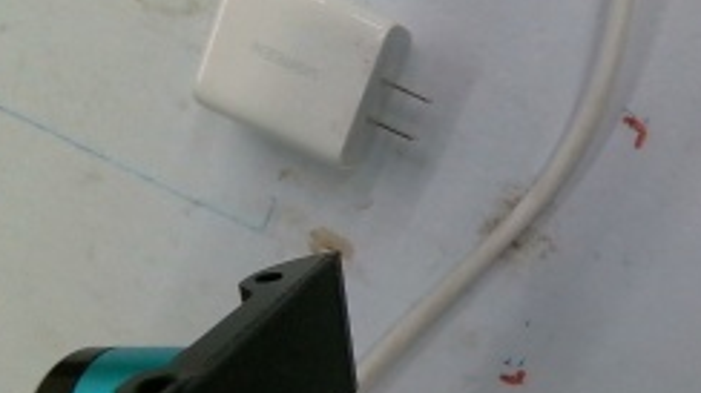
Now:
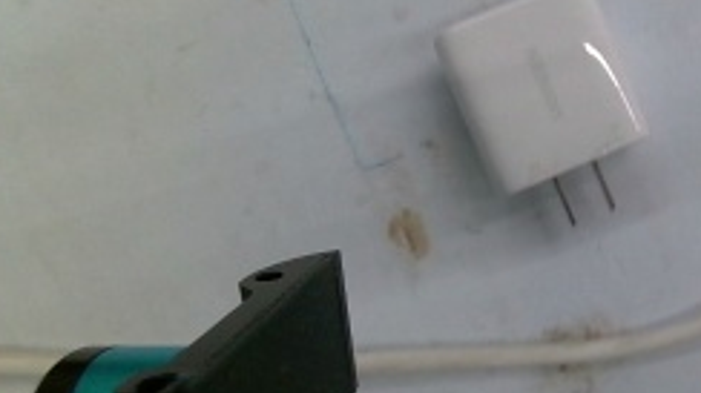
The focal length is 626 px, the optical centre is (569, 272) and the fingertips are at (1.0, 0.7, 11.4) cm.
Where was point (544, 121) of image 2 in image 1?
[310, 87]
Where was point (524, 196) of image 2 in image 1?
[375, 149]
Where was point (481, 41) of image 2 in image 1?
[219, 73]
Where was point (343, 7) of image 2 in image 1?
[146, 134]
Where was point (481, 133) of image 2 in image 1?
[283, 136]
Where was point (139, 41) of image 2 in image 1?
[64, 274]
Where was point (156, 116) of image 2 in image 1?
[118, 311]
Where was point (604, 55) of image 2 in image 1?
out of view
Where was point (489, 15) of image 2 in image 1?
[210, 49]
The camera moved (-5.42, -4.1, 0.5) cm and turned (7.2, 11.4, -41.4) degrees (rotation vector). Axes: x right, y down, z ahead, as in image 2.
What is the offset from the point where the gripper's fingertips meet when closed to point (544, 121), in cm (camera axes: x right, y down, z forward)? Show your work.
Same point in image 1: (310, 87)
Lens distortion: small
Corrected for the turn = (310, 87) rotated by (-7.2, -11.4, 41.4) degrees = (352, -18)
Shift in x = 352 - 544 = -192 px
Pixels from centre = 352 - 569 = -217 px
Depth = (focal length * move right - pixels from centre * move ahead) / shift = (626 * (-5.42) - (-217) * 0.5) / (-192) = (-3392.92 - (-108.5)) / (-192) = -3284.42 / (-192) = 17.1 cm
Right of the camera = (x - centre x) * depth / focal length = (544 - 569) * 17.1 / 626 = -0.7 cm
Down from the camera = (y - centre y) * depth / focal length = (121 - 272) * 17.1 / 626 = -4.1 cm
Offset = (right, down, depth) - fingertips = (-0.7, -4.1, 17.1) - (1.0, 0.7, 11.4) = (-1.7, -4.8, 5.7) cm
Between the fingers? no
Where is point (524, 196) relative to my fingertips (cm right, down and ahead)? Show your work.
Same point in image 1: (375, 149)
Lens distortion: small
Corrected for the turn = (375, 149) rotated by (-7.2, -11.4, 41.4) degrees = (359, 73)
Shift in x = 359 - 524 = -165 px
Pixels from centre = 359 - 569 = -210 px
Depth = (focal length * move right - pixels from centre * move ahead) / shift = (626 * (-5.42) - (-210) * 0.5) / (-165) = (-3392.92 - (-105)) / (-165) = -3287.92 / (-165) = 19.9 cm
Right of the camera = (x - centre x) * depth / focal length = (524 - 569) * 19.9 / 626 = -1.4 cm
Down from the camera = (y - centre y) * depth / focal length = (196 - 272) * 19.9 / 626 = -2.4 cm
Offset = (right, down, depth) - fingertips = (-1.4, -2.4, 19.9) - (1.0, 0.7, 11.4) = (-2.4, -3.1, 8.5) cm
Between the fingers? no
